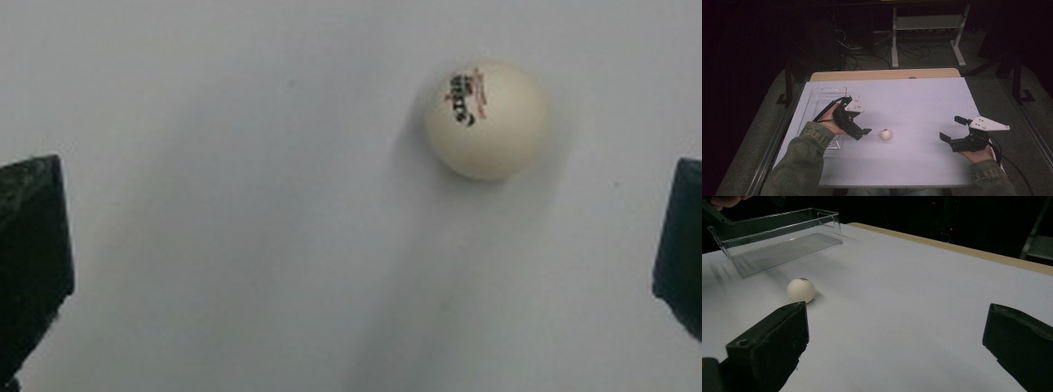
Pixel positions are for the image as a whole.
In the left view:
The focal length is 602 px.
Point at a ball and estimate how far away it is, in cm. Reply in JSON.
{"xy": [484, 123], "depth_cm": 18.9}
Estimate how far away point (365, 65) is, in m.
0.250
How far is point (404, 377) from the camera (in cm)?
20.0
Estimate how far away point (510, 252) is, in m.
0.209
